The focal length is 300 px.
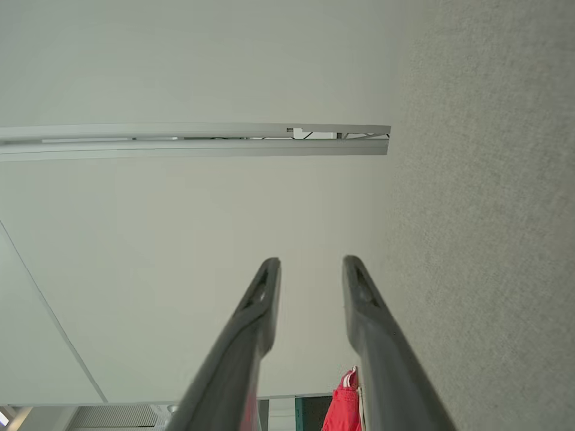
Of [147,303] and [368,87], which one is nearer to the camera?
[368,87]

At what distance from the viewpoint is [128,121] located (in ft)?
2.28

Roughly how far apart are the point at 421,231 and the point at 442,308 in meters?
0.07

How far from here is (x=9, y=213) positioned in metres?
0.80

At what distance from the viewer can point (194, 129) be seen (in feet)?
2.29

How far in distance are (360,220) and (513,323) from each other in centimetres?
64.2

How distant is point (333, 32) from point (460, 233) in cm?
55.4

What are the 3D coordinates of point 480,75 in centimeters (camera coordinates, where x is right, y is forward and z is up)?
(12.1, 18.2, 8.8)

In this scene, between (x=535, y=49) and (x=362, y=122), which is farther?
(x=362, y=122)

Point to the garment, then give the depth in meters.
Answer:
[347,407], 0.517 meters

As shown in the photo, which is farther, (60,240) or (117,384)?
(117,384)

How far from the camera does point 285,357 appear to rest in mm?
1036

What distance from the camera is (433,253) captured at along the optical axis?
0.23 metres

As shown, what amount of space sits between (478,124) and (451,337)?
14.8cm

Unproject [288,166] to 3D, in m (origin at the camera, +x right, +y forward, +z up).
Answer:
(0.003, 0.725, 0.117)

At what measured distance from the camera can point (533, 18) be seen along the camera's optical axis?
138mm

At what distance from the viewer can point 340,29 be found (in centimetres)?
60.2

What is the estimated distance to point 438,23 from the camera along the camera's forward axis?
0.817 feet
